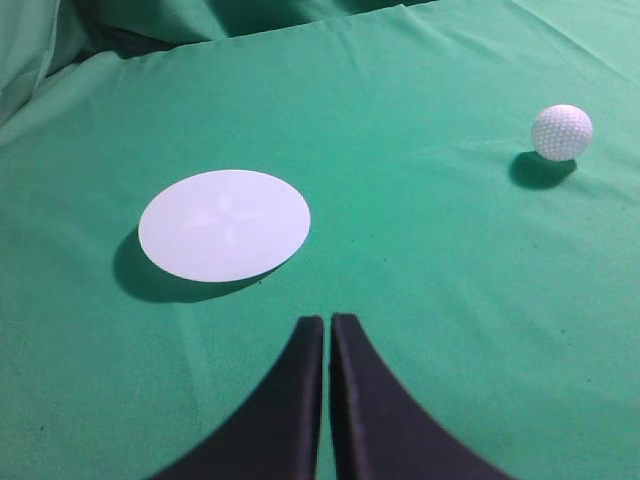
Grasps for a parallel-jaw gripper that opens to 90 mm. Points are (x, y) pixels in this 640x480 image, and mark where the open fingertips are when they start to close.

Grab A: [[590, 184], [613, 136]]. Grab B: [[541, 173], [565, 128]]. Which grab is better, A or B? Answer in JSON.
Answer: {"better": "B", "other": "slips"}

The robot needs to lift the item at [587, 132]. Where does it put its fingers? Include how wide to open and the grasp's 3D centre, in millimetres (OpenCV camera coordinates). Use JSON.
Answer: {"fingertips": [[513, 141], [602, 163]], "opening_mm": 62, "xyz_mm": [171, -52, 360]}

